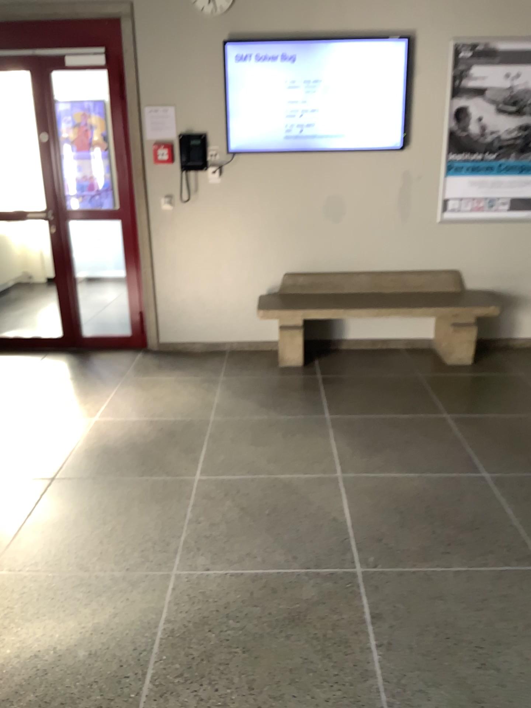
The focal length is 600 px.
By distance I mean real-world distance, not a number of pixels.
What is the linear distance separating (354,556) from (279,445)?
957 mm

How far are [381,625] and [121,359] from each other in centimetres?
307

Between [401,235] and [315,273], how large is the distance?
70 centimetres

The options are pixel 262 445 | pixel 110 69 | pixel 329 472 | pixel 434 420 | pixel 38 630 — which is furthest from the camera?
pixel 110 69

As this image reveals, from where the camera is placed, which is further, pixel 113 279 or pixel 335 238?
pixel 113 279

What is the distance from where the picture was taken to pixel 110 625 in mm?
1974

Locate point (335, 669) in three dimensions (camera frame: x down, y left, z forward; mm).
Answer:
(948, -203, 1778)

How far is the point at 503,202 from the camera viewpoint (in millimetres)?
4375

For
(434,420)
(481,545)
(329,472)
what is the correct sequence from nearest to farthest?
(481,545) → (329,472) → (434,420)

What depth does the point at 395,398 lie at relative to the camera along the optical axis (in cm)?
372

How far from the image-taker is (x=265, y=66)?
4055 mm

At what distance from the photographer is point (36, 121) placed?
4.32 m

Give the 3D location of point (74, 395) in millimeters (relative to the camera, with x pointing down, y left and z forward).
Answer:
(281, 1239, 3844)

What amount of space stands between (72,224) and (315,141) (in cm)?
204

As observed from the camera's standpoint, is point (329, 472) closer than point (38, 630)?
No

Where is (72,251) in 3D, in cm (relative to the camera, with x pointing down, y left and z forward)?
(-80, 155, 474)

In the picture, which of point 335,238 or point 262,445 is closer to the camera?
point 262,445

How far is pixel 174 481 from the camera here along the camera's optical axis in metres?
2.82

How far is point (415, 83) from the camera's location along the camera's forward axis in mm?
4125

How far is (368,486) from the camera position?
108 inches

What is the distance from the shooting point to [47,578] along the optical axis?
7.21ft

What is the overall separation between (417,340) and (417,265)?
23.3 inches

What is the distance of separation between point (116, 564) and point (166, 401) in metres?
1.54
